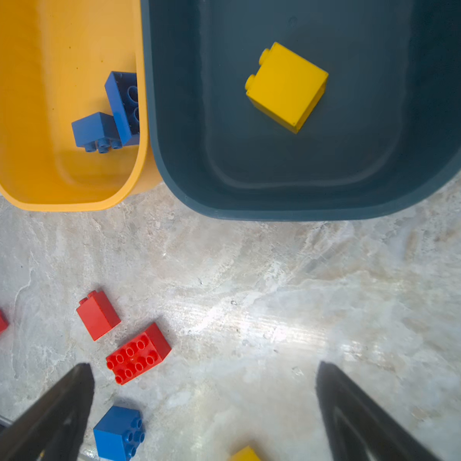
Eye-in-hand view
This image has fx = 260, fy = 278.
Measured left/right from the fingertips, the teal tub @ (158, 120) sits 2.7 centimetres to the left.
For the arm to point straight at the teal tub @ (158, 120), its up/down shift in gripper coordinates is 7.2 centimetres up.
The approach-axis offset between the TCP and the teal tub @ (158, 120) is 10.9 centimetres.
